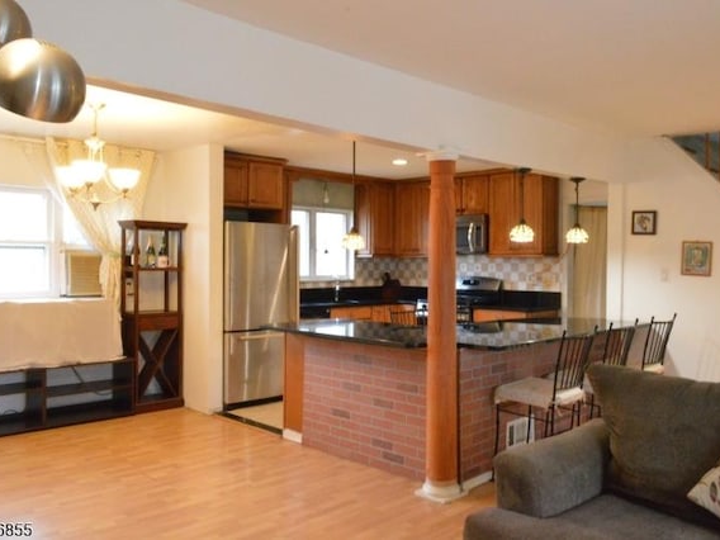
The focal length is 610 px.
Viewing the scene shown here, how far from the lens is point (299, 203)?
23.6 ft

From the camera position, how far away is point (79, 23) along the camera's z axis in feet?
7.43

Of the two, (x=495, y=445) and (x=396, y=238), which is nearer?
(x=495, y=445)

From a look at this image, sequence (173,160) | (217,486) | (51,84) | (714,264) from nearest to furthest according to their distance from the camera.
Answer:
1. (51,84)
2. (217,486)
3. (714,264)
4. (173,160)

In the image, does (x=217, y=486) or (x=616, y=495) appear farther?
(x=217, y=486)

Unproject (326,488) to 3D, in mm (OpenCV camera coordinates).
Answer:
(-204, 1333, 3734)

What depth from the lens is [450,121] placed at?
12.5 ft

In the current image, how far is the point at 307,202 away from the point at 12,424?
3.76 metres

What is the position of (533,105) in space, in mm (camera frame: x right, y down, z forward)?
(1184, -1123, 4168)

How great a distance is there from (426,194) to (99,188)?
146 inches

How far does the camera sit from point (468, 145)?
3893mm

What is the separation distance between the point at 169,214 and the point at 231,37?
3593mm

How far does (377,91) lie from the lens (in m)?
3.37

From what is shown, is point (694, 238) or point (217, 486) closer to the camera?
point (217, 486)

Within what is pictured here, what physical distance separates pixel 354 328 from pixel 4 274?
10.5ft

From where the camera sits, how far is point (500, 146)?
13.6ft

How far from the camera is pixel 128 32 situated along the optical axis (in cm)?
240

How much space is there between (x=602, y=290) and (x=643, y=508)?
493 centimetres

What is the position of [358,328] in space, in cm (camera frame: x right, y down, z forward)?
(-1, 43, 442)

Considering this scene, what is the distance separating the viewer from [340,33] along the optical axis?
2885 millimetres

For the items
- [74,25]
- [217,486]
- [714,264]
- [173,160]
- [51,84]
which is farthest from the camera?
[173,160]

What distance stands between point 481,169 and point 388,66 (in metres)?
3.68

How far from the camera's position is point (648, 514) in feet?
7.31
